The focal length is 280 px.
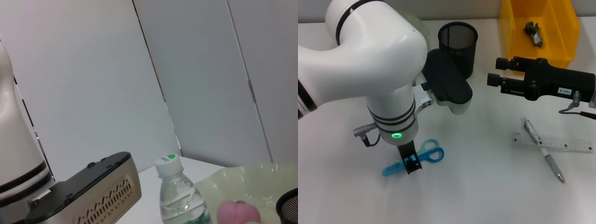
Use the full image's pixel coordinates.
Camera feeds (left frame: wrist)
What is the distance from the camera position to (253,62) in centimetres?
54.3

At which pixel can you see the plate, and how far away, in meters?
[265, 179], 0.536 meters

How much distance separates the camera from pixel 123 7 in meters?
0.877

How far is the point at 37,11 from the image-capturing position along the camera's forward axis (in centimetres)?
78.4

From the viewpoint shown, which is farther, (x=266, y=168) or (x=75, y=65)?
(x=75, y=65)

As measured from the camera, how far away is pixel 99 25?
2.792ft

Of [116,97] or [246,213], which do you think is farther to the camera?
[116,97]

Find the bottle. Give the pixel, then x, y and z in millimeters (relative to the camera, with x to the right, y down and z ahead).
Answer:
(179, 196), at (33, 102, 345)

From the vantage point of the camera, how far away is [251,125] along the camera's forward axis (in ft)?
1.996

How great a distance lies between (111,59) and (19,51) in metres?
0.254

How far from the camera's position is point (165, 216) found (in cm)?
35.3

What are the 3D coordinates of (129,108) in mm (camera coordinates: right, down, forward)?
(-71, -13, 894)

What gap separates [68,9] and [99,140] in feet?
1.283

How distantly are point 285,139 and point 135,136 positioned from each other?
1.563 feet

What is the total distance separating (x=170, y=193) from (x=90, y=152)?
21.42 inches

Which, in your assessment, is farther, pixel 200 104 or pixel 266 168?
pixel 200 104

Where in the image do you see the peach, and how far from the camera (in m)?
[237,212], 0.432 m

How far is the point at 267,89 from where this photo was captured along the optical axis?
53.6 centimetres

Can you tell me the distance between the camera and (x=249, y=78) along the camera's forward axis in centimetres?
56.7

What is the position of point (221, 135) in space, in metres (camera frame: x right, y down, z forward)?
(0.177, 0.057, 0.716)
